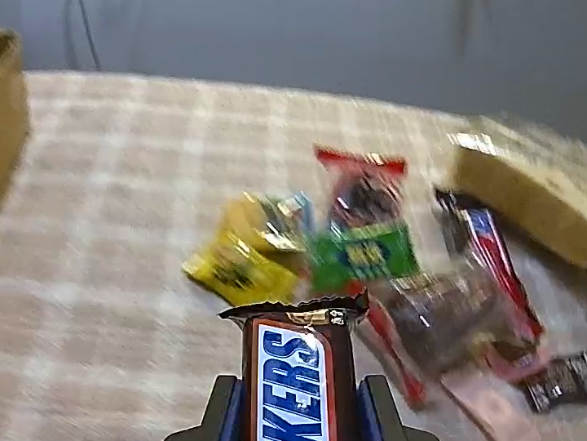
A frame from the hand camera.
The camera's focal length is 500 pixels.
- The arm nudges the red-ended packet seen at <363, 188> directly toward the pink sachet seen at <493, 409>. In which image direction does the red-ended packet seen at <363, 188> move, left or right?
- right
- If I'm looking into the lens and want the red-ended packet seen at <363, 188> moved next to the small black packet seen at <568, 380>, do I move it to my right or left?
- left
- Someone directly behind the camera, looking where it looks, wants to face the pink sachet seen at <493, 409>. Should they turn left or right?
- right
